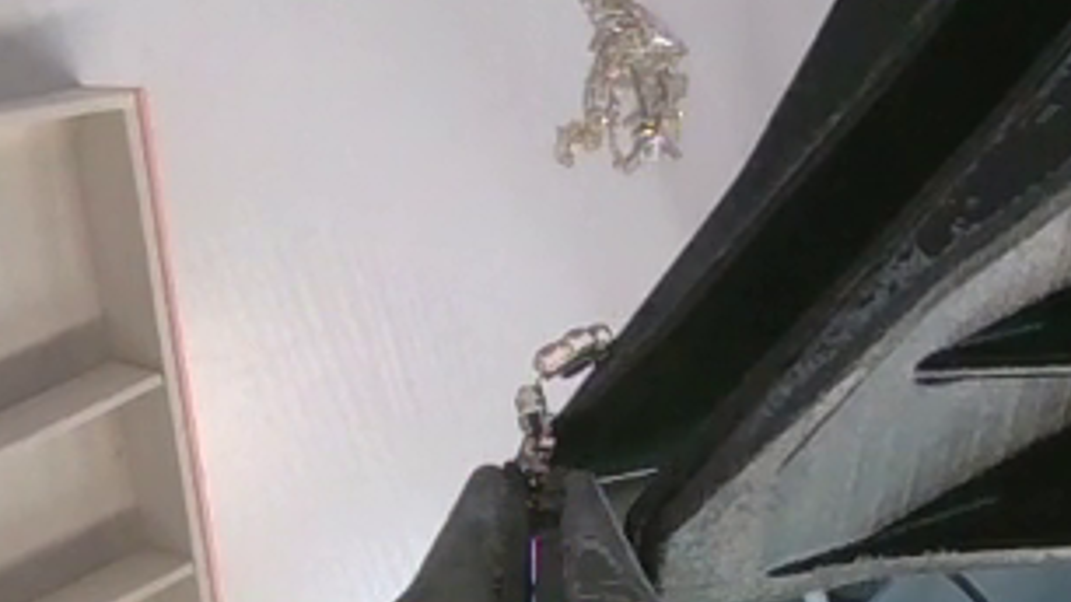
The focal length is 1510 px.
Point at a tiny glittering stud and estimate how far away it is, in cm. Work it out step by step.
Location: (631, 120)
Edges: (616, 169), (636, 2)
Apparent span = √((636 - 616)² + (169 - 2)²) = 168 px
Actual span ≈ 6.3 cm
Depth = focal length × actual span / apparent span = 1510 × 6.3 / 168 = 56.6 cm
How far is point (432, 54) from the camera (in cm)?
48.7
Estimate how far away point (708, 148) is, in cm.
60.6
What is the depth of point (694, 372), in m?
0.160
